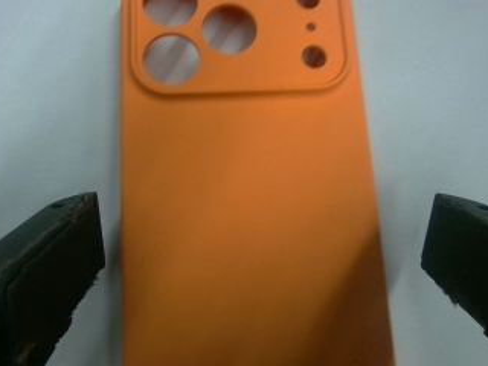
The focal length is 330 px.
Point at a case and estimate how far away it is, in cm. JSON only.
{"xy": [246, 229], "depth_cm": 9.3}
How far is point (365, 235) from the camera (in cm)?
9.4
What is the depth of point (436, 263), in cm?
8.0
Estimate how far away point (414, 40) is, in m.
0.12
